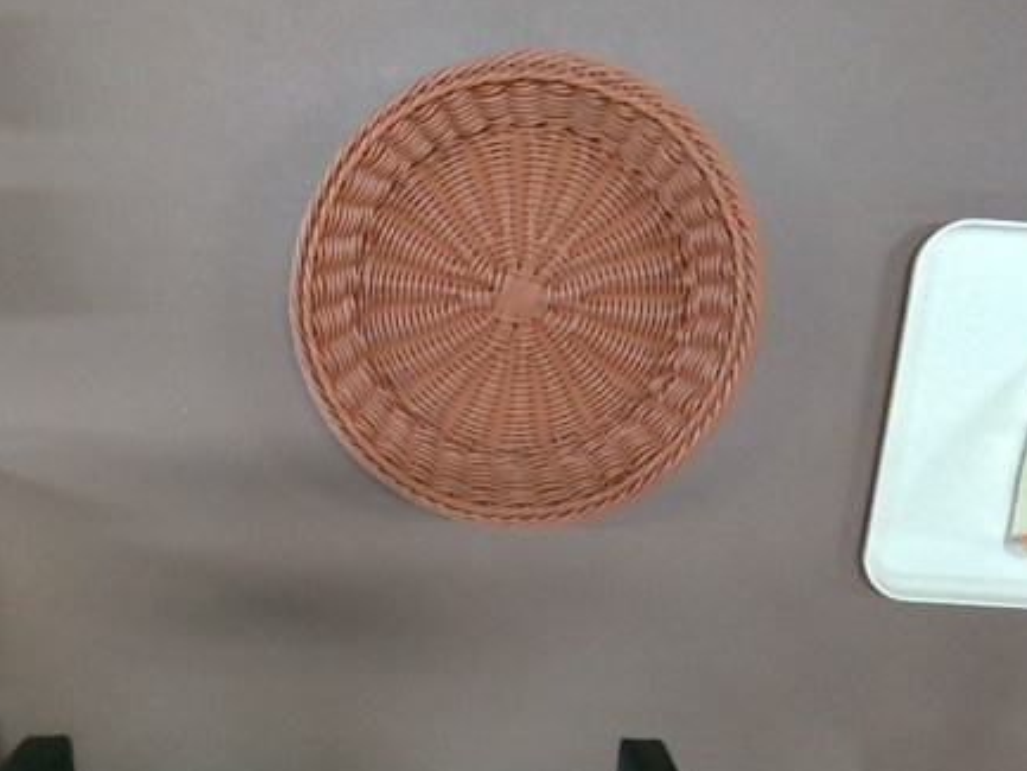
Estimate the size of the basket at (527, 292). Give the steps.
True span ≈ 29.0 cm
Edges: (525, 53), (525, 523)
Span in the image = 523 - 53 = 470 px
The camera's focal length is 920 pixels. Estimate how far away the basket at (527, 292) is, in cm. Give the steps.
Depth = focal length * true span / span in the image = 920 * 29.0 / 470 = 56.8 cm
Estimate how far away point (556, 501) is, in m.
0.613
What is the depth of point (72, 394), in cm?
66.0
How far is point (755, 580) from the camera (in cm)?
66.7
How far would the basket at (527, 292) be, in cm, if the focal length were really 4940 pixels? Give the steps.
Depth = focal length * true span / span in the image = 4940 * 29.0 / 470 = 304.8 cm
